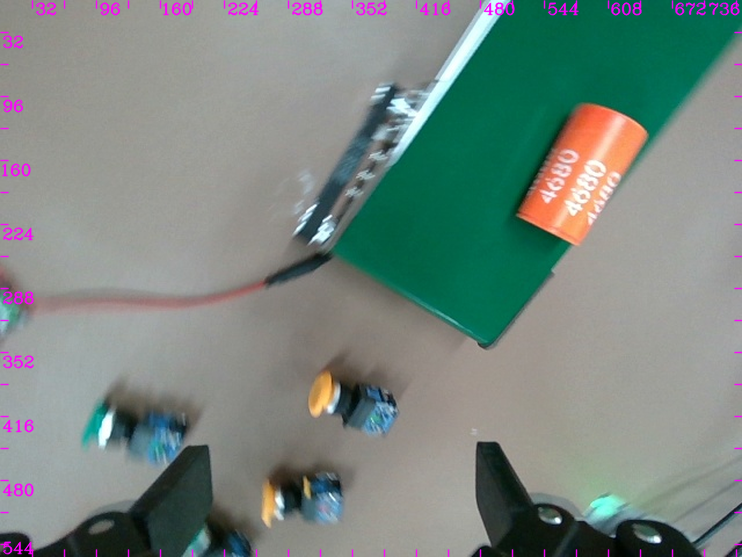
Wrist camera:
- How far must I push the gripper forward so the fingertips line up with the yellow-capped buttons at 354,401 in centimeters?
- About 24.6 cm
